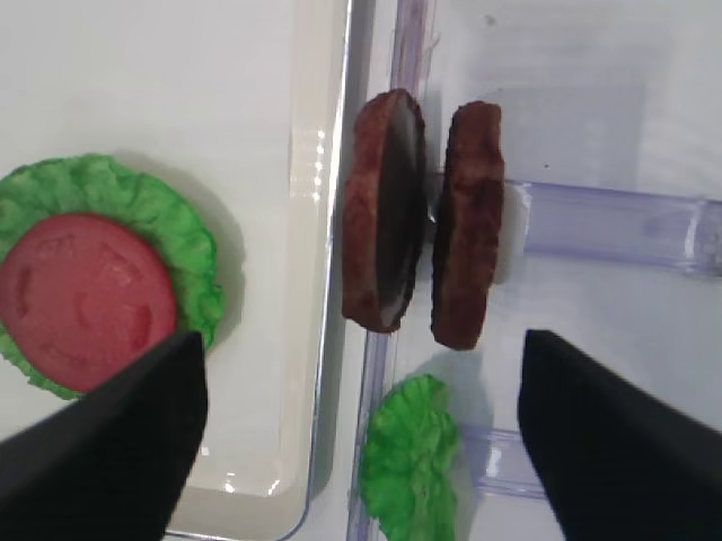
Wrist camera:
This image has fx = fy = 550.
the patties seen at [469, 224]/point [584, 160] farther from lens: point [584, 160]
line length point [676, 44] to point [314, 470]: 26 cm
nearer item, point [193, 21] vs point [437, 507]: point [437, 507]
